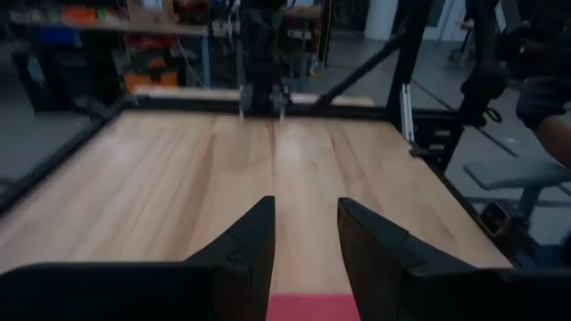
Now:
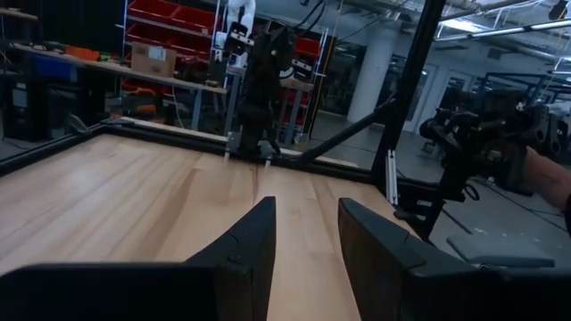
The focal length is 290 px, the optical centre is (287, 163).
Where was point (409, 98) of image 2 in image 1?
[422, 26]
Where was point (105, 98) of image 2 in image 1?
[114, 59]
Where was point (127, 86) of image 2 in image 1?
[131, 43]
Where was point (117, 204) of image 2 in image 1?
[153, 184]
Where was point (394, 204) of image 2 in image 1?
[410, 141]
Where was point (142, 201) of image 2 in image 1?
[173, 177]
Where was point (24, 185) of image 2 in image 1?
[73, 177]
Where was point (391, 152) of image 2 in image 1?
[405, 86]
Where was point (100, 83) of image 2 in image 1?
[105, 43]
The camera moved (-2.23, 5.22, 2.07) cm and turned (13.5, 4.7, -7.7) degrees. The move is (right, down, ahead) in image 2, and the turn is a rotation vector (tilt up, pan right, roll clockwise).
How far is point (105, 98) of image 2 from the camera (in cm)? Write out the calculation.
Match in image 1: (114, 59)
Lens distortion: small
With the camera's turn undone = (114, 59) rotated by (-13.5, -4.7, 7.7) degrees = (104, 105)
Shift in y = 105 - 98 = 7 px, too small to triangulate
Depth ~ 294.0 cm
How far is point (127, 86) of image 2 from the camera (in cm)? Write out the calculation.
Match in image 1: (131, 43)
Lens distortion: small
With the camera's turn undone = (131, 43) rotated by (-13.5, -4.7, 7.7) degrees = (125, 93)
Shift in y = 93 - 86 = 7 px, too small to triangulate
Depth ~ 319.8 cm
